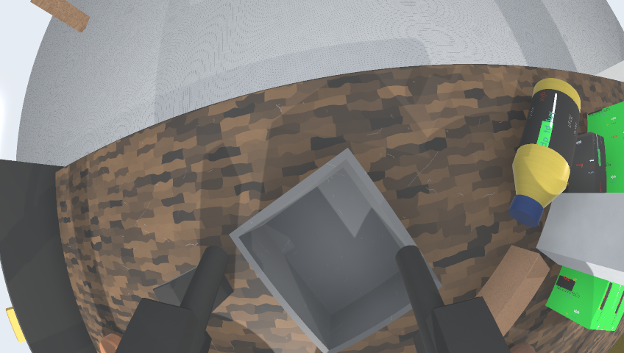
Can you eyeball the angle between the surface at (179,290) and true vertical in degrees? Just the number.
0
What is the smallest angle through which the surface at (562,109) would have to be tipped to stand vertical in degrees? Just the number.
61
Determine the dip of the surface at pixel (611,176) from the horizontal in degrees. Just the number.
90
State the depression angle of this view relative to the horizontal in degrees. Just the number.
84
